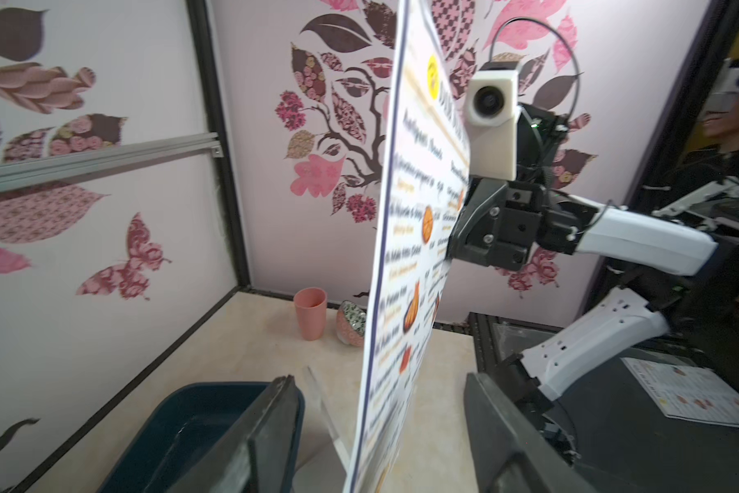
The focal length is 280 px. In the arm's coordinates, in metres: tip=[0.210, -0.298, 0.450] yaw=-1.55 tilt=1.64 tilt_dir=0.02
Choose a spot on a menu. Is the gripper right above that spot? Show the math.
Menu: at (427, 144)
Spot straight below the gripper: (377, 392)
Offset right in the picture ≈ 0.017 m
Offset up in the picture ≈ 0.033 m
Picture right, in the arm's axes = (cos(yaw), sin(yaw)) = (cos(-1.55), sin(-1.55)) = (0.021, -1.000)
Picture up, in the arm's axes = (-sin(yaw), cos(yaw)) = (1.000, 0.021)
Move = offset right · picture right + offset up · picture up = 0.017 · (0.021, -1.000) + 0.033 · (1.000, 0.021) = (0.033, -0.016) m
Target = tip + move = (0.210, -0.298) + (0.033, -0.016) = (0.243, -0.314) m
Length of the move = √(0.033² + (-0.016)²) = 0.037 m
Lined up (within 0.02 m)? 0.037 ≥ 0.02, so no
